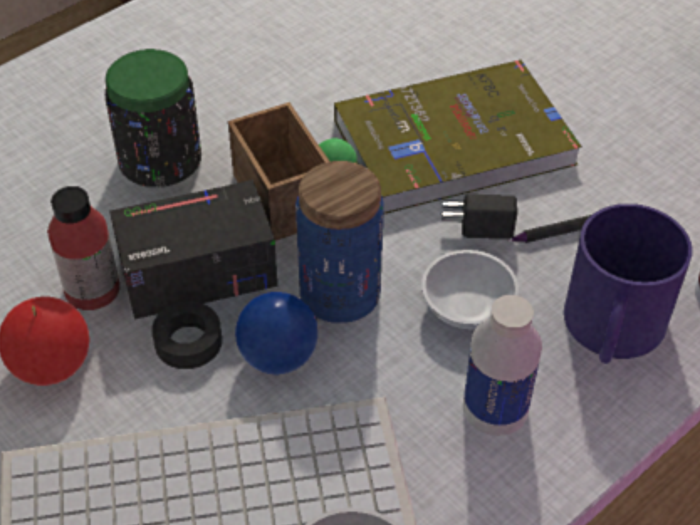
**For pixel 247,235 and pixel 224,160, whose distance to the camera is larger?**
Pixel 224,160 lies farther out.

**Which one's nearer, the book at 457,135 or pixel 64,447?**
Pixel 64,447.

**Is pixel 521,378 less than 1800mm away from where the picture was taken? (yes/no)**
Yes.

**Is pixel 454,289 at less than 700mm from the camera? (yes/no)**
No.

**How much is the distance from pixel 454,289 to the book at 457,135? No need to be exact.**
I'd say 175mm.

**dist pixel 393,445 to pixel 46,450? No need to be exact.**
roughly 266mm

**Can you tell how far pixel 393,445 is from the camera? No need to be exact.**
894mm, roughly.

**If you stretched a string from pixel 521,378 straight to pixel 247,235, how long would it be? No need to be exact.**
Straight line: 261mm.

